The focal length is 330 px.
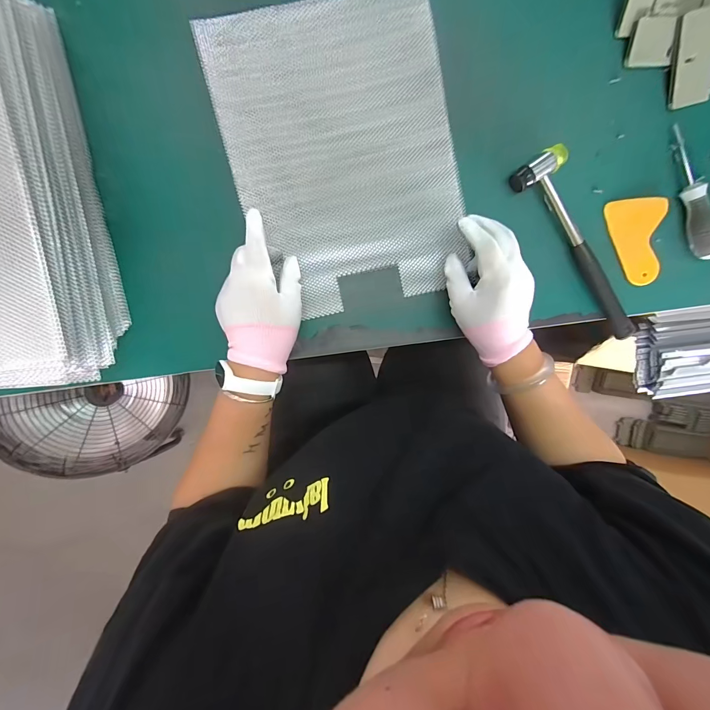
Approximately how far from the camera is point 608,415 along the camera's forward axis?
3.342 feet

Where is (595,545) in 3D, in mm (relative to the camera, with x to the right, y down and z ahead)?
(159, 125, 220)

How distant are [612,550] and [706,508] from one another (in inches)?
44.16

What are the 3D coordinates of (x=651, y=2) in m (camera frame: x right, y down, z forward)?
(0.311, -0.369, 0.350)

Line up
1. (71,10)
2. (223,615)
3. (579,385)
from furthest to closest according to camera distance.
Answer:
(579,385), (71,10), (223,615)

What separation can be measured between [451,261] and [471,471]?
227mm

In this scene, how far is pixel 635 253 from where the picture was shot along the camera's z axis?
40.3cm

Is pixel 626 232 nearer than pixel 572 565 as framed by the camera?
No

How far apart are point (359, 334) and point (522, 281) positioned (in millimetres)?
192

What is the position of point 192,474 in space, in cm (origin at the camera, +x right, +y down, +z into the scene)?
(-18.3, 13.4, 37.7)

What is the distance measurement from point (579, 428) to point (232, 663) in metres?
0.40

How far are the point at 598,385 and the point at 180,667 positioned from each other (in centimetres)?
115.5

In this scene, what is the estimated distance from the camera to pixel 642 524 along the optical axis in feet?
0.76

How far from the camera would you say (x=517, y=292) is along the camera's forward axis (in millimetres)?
354

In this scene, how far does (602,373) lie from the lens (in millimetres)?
966

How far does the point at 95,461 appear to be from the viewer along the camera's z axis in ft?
2.81

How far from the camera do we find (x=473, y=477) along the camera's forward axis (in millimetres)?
278

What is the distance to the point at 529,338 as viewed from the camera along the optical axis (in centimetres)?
37.9

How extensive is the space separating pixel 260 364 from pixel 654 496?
36.1 centimetres

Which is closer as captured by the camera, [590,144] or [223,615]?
[223,615]

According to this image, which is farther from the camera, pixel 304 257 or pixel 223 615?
pixel 304 257

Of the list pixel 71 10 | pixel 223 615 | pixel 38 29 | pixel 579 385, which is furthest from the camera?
pixel 579 385

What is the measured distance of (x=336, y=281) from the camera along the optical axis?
40.3 centimetres
